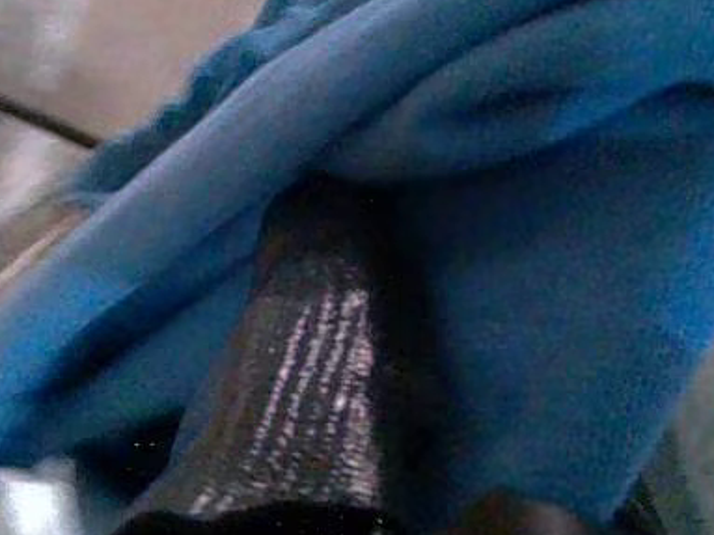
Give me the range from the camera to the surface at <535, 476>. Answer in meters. 0.067
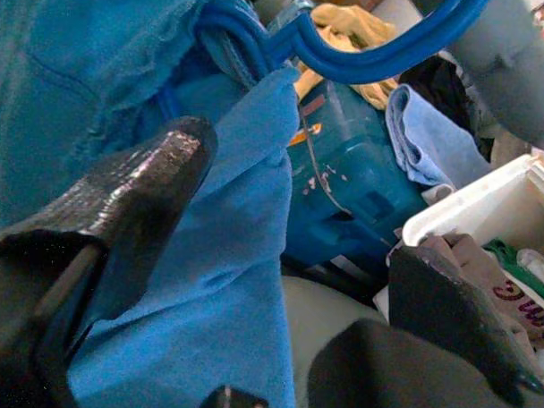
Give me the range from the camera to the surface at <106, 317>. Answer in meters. 0.065
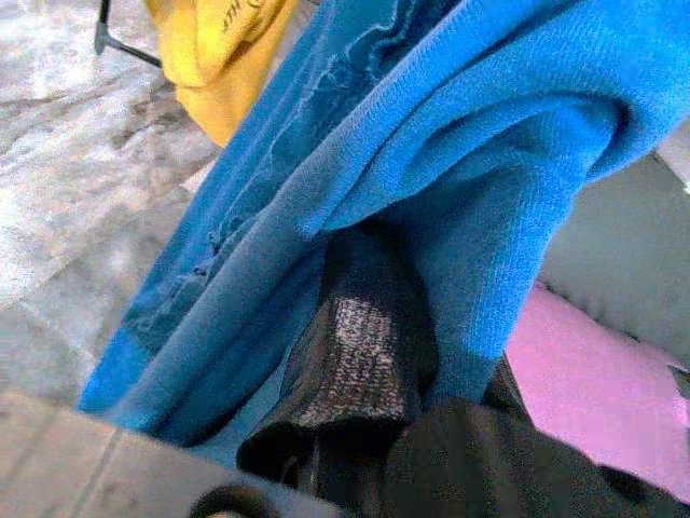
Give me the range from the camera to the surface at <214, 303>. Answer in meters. 0.090
